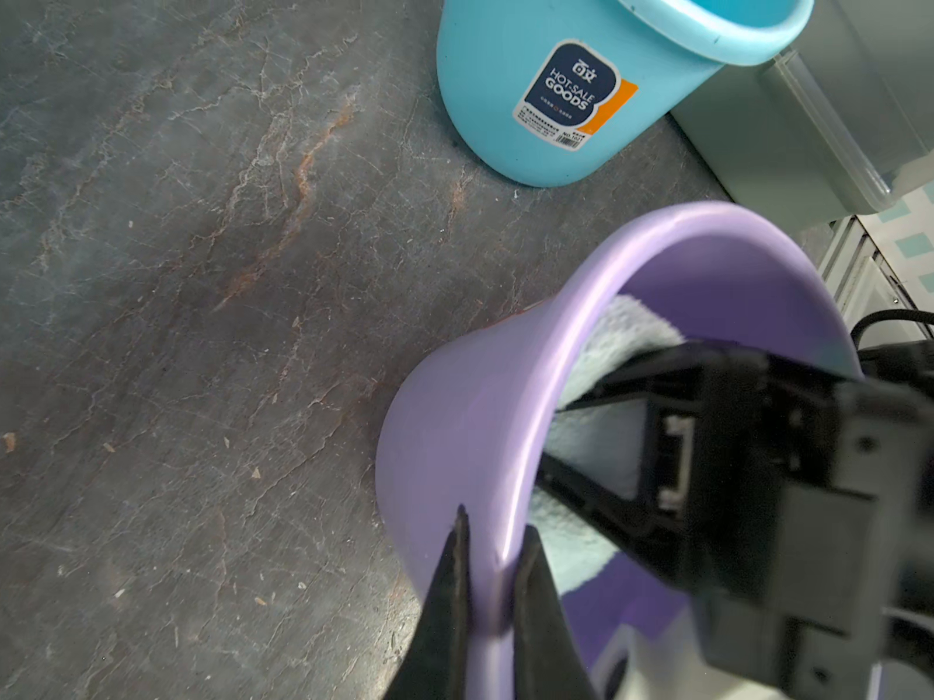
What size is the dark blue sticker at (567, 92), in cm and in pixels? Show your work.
Physical span ≈ 4.3 cm
Edges: (550, 118), (594, 56)
Span in the image = √((594 - 550)² + (118 - 56)²) = 76 px
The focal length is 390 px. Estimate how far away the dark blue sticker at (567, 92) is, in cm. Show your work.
Distance from the camera = focal length × physical span / span in the image = 390 × 4.3 / 76 = 22.1 cm
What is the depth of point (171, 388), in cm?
22.6
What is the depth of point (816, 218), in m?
0.40
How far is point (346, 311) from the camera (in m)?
0.27
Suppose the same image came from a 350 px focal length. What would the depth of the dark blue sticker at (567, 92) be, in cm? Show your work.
Distance from the camera = focal length × physical span / span in the image = 350 × 4.3 / 76 = 19.8 cm
